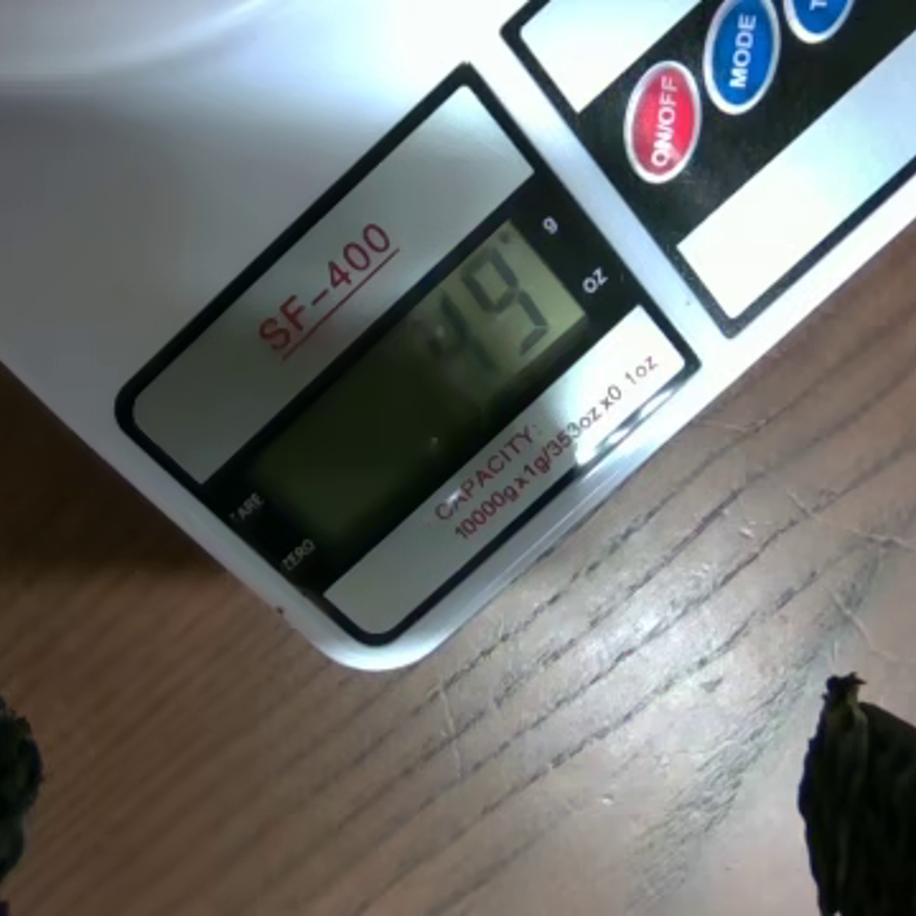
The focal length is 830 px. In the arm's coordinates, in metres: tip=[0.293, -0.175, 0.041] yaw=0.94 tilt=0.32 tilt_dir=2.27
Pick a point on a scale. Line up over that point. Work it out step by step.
Scale: at (377, 250)
Going straight down, the gripper lands at: (402, 641)
Gap right in the image ≈ -0.004 m
Gap up in the image ≈ 0.059 m
Image right, in the arm's axes = (cos(yaw), sin(yaw)) = (cos(0.94), sin(0.94)) = (0.590, 0.808)
Image up, in the arm's axes = (-sin(yaw), cos(yaw)) = (-0.808, 0.590)
Move = gap right * image right + gap up * image up = -0.004 * (0.590, 0.808) + 0.059 * (-0.808, 0.590) = (-0.050, 0.032) m
Goal = tip + move = (0.293, -0.175) + (-0.050, 0.032) = (0.243, -0.143) m
Distance to move = sqrt((-0.050)^2 + 0.032^2) = 0.059 m
Already lined up (within 0.02 m)? 0.059 >= 0.02, so no
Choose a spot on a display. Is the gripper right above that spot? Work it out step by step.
Display: at (428, 393)
Going straight down, the gripper lands at: (402, 641)
Gap right in the image ≈ 0.004 m
Gap up in the image ≈ 0.039 m
Image right, in the arm's axes = (cos(yaw), sin(yaw)) = (cos(0.94), sin(0.94)) = (0.590, 0.808)
Image up, in the arm's axes = (-sin(yaw), cos(yaw)) = (-0.808, 0.590)
Move = gap right * image right + gap up * image up = 0.004 * (0.590, 0.808) + 0.039 * (-0.808, 0.590) = (-0.029, 0.026) m
Goal = tip + move = (0.293, -0.175) + (-0.029, 0.026) = (0.264, -0.149) m
Distance to move = sqrt((-0.029)^2 + 0.026^2) = 0.039 m
Lined up (within 0.02 m)? 0.039 >= 0.02, so no
